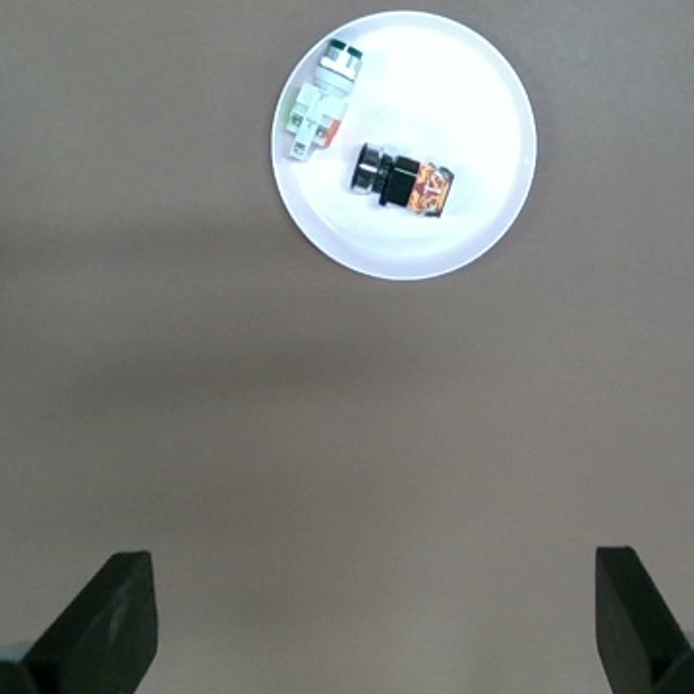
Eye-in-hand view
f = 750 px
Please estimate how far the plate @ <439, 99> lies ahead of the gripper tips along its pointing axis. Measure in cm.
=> 38.4
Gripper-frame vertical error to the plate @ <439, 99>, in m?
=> up by 0.151
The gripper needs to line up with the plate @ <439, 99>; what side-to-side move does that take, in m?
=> right by 0.026
